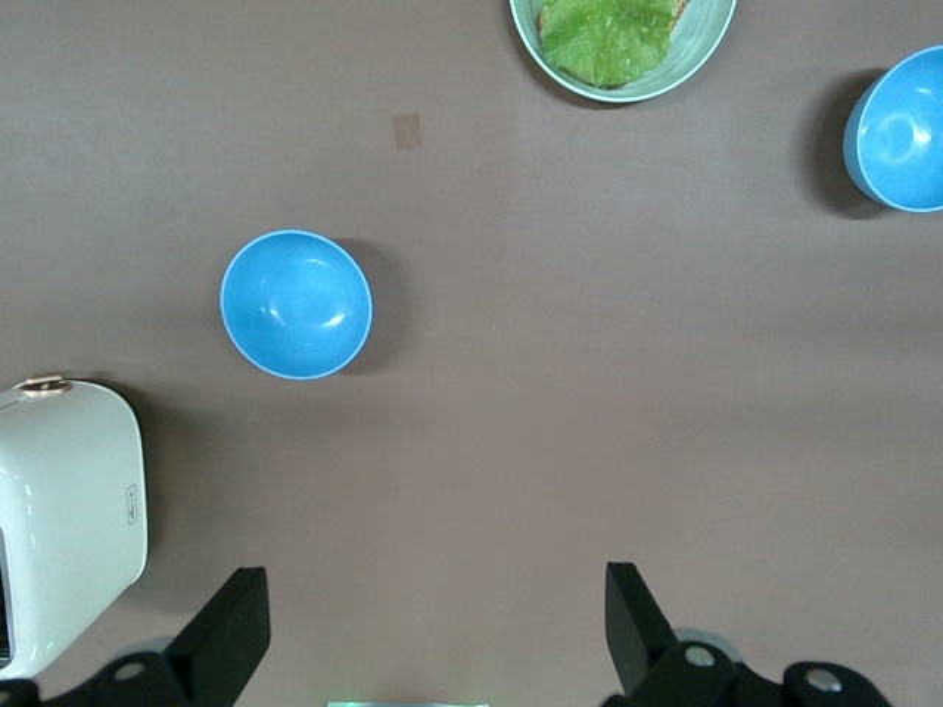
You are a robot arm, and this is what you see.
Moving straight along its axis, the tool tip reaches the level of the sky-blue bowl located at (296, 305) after 39.7 cm.
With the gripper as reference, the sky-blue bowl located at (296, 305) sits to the left.
